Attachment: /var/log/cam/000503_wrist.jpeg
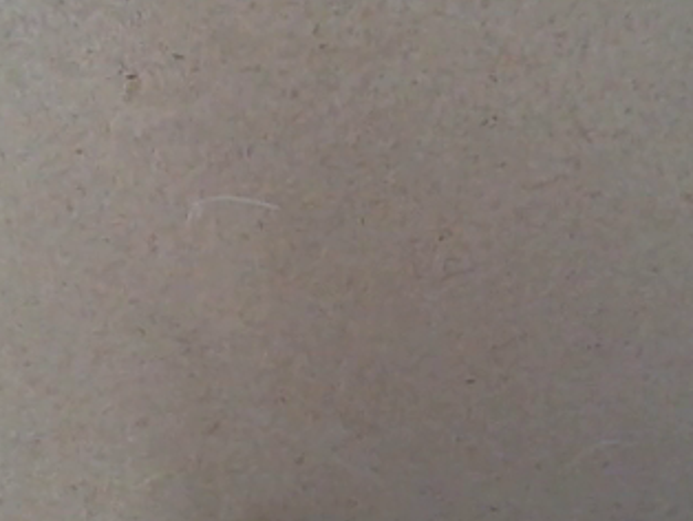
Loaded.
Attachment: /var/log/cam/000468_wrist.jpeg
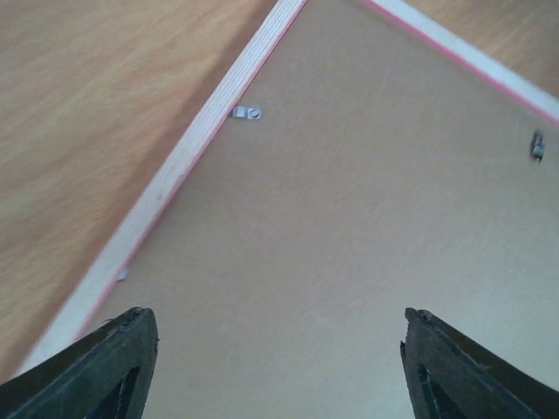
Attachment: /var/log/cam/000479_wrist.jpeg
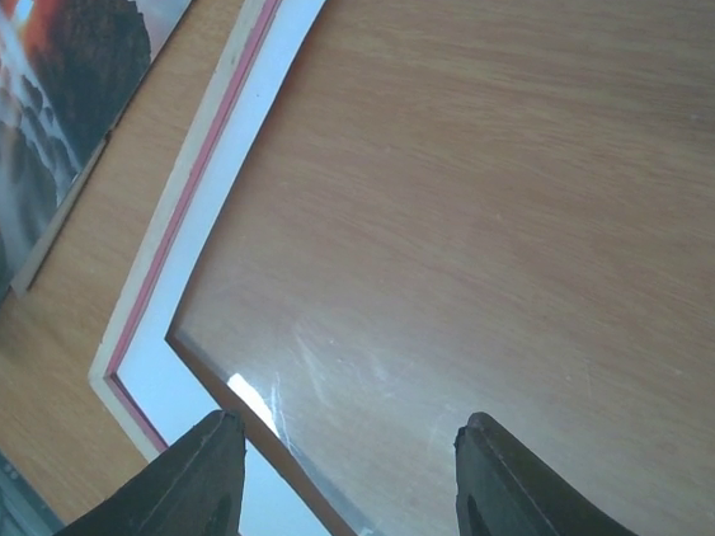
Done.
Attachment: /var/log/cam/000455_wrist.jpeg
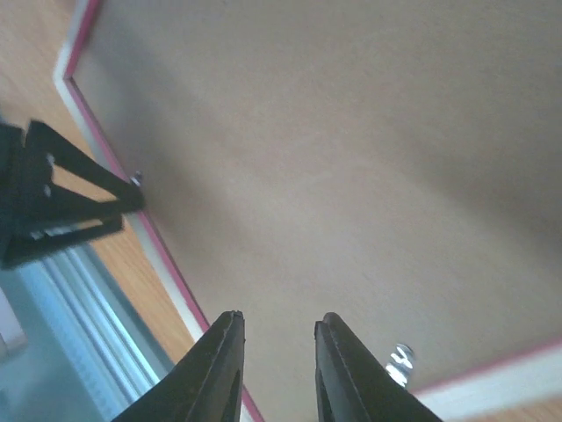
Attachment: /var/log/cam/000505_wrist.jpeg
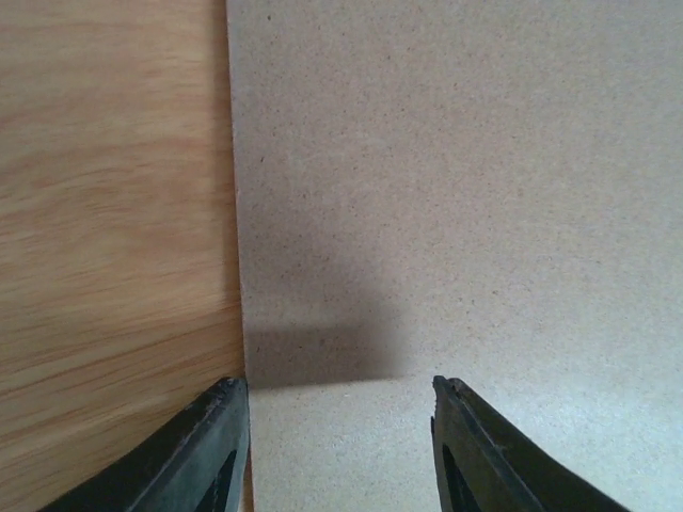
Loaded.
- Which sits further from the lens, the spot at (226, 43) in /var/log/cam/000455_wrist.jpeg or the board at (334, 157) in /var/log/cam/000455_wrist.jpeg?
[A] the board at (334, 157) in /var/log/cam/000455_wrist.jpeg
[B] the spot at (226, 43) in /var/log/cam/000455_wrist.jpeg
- [B]
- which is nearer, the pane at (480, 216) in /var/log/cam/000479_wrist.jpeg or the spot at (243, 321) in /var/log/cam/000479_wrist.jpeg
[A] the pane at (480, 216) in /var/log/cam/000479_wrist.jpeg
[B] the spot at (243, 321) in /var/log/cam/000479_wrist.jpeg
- [A]
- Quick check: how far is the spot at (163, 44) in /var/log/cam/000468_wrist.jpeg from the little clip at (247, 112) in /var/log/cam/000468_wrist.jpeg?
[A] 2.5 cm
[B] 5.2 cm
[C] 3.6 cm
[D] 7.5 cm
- [D]
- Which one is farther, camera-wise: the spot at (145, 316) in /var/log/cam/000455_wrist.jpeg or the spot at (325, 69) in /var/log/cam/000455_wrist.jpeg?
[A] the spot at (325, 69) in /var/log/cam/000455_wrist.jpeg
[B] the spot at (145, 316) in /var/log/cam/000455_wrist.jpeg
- [B]
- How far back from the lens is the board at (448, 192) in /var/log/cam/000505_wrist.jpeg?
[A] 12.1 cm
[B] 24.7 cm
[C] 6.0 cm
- [A]
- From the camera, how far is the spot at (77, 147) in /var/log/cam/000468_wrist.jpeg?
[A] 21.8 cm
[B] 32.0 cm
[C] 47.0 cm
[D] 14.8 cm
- [A]
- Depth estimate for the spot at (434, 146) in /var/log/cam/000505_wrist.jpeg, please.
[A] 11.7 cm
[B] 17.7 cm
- [A]
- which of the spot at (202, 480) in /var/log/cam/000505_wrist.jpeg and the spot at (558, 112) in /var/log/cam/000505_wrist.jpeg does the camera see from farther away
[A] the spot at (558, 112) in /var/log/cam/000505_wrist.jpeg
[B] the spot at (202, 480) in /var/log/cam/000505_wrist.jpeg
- [A]
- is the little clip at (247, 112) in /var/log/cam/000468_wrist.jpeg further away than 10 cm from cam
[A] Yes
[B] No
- [A]
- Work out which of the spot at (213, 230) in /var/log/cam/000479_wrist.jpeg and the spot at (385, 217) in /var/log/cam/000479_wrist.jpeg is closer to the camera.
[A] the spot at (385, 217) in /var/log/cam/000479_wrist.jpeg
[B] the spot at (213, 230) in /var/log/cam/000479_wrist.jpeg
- [A]
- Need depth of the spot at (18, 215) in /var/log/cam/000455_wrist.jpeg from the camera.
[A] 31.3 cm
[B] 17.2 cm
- [B]
